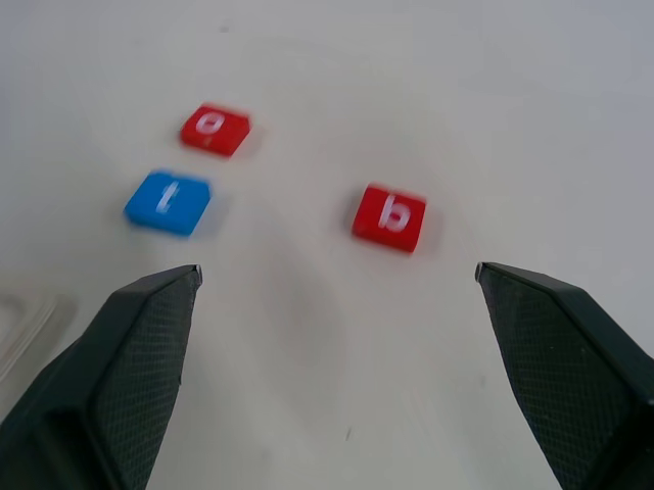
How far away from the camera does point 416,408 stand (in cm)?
14.6

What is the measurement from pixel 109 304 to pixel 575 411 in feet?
0.27

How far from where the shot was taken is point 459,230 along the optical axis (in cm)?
20.6

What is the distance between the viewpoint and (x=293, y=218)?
206mm

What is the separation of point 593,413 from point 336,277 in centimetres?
12.9

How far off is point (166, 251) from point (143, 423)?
0.13 m

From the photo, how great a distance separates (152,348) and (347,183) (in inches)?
6.47

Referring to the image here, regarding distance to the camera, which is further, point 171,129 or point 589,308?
point 171,129

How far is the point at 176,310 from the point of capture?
0.288ft

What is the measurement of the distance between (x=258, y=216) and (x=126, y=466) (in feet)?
0.49

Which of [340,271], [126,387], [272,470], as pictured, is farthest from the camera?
[340,271]

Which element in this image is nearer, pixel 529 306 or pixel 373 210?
pixel 529 306

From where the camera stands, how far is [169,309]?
0.08m

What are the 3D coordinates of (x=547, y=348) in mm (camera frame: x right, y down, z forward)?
(42, 19, 74)

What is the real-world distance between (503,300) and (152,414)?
0.08 metres

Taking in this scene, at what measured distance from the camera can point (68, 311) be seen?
0.542ft

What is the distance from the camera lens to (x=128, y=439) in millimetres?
64

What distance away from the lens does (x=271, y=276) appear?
0.19 meters

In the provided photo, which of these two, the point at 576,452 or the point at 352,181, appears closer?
the point at 576,452

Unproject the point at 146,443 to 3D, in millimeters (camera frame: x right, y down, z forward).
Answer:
(-31, 35, 71)

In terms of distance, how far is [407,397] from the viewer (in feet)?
0.49

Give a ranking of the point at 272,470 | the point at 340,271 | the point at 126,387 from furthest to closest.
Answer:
1. the point at 340,271
2. the point at 272,470
3. the point at 126,387

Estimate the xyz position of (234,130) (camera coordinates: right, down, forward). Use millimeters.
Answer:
(-47, -62, 220)
